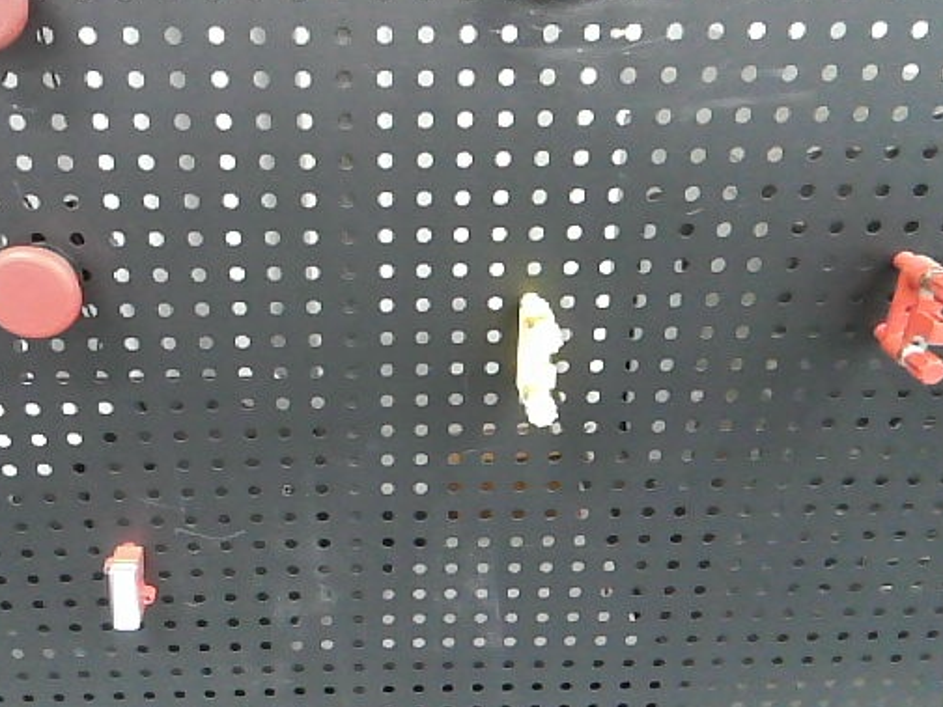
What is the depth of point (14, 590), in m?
0.459
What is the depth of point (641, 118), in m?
0.366
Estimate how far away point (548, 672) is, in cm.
49.3
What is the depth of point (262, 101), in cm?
35.7
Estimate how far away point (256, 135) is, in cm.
36.3
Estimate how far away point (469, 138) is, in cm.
36.6
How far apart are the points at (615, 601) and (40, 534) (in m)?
0.288
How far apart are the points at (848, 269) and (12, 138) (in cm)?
35.3
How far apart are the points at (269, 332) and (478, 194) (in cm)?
10.8
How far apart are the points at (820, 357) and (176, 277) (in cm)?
28.9
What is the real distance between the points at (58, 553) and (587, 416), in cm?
26.4
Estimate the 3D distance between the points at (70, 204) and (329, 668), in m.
0.268
